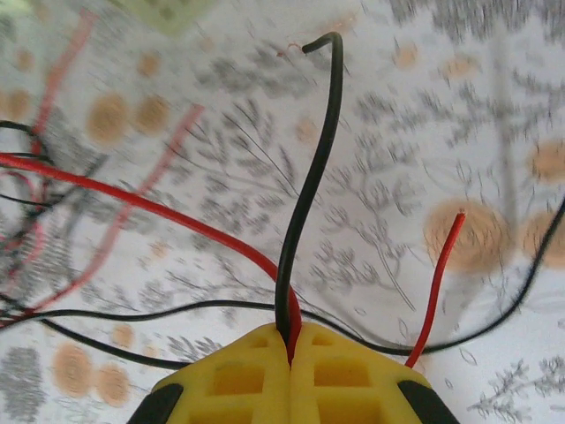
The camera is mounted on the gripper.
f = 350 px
i need the depth for the point at (36, 270)
I need it in inches. Leave out the unit.
Answer: 11.1
What is the distance between the camera and the point at (520, 72)? I need it in inches. Leave out the unit.
Answer: 6.9
Tell me which of the point at (438, 170) and the point at (184, 132) is more distant from the lens.
Answer: point at (184, 132)
Is the point at (104, 233) set back farther from the camera than the point at (346, 21)?
Answer: yep
